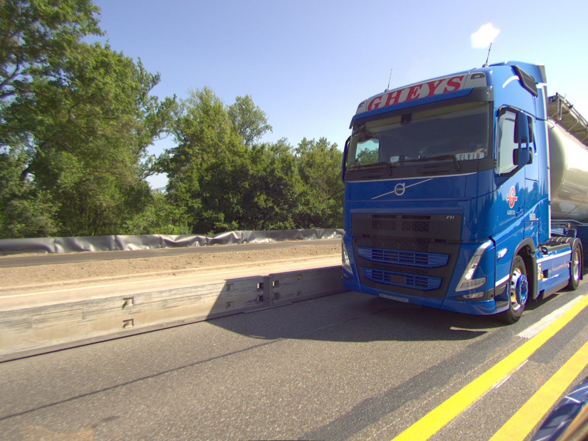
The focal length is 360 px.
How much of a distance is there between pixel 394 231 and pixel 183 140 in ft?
62.7

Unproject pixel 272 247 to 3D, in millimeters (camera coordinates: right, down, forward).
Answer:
(-827, 972, 13716)

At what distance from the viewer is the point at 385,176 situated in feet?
18.7

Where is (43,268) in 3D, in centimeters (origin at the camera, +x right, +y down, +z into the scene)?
(-580, 108, 829)

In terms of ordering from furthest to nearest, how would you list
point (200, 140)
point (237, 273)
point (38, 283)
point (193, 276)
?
1. point (200, 140)
2. point (237, 273)
3. point (193, 276)
4. point (38, 283)

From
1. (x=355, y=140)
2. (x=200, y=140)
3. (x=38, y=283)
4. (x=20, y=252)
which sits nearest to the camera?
(x=355, y=140)

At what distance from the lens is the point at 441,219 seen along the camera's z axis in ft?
16.6

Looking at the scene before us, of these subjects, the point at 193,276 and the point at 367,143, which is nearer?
the point at 367,143

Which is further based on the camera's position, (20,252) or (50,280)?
(20,252)

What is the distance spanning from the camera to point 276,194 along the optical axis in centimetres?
1886

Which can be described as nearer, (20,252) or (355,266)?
(355,266)

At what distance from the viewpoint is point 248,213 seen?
18.3 m

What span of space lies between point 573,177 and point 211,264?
28.4ft

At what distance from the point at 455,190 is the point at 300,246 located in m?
9.93

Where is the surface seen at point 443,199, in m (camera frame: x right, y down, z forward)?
(2.03, -0.28, 5.02)

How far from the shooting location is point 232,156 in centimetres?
1911

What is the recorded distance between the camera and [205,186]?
719 inches

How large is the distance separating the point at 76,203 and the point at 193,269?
1699 centimetres

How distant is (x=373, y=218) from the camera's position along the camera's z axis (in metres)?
5.88

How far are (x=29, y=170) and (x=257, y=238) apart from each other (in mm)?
9656

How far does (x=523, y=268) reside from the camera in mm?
5437

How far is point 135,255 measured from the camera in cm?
1046

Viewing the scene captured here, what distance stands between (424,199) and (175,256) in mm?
7787
